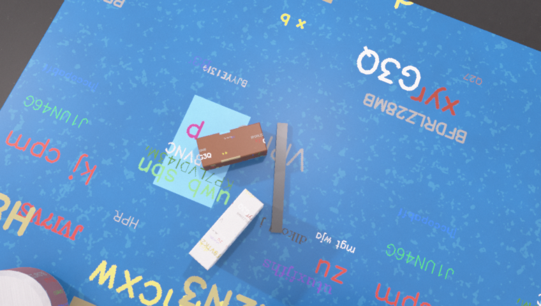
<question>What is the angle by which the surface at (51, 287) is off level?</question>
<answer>90 deg.</answer>
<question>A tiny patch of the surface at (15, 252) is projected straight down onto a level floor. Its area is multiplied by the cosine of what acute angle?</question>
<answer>0 deg.</answer>
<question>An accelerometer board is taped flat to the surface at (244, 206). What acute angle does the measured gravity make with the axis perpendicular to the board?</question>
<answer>0 deg.</answer>
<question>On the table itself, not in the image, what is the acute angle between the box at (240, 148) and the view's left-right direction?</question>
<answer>15 deg.</answer>
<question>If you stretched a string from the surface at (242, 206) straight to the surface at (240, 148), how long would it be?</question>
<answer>0.060 meters.</answer>
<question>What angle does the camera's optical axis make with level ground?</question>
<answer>79 deg.</answer>
